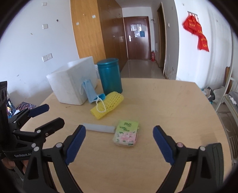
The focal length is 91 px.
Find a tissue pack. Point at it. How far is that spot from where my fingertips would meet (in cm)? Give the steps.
Where the fingertips would meet: pixel (119, 125), depth ≈ 12.9 cm
Tissue pack: pixel (126, 134), depth ≈ 21.5 cm
Ahead = object depth - fingertip depth = 21.5 - 12.9 = 8.6 cm
Right of the fingertips ≈ 1.7 cm
Down from the fingertips ≈ 4.6 cm
Distance = sqrt(ahead^2 + right^2 + down^2) = sqrt(8.6^2 + 1.7^2 + 4.6^2) = 9.9 cm
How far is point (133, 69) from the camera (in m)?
2.680
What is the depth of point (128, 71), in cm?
254.2
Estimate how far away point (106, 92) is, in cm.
37.3
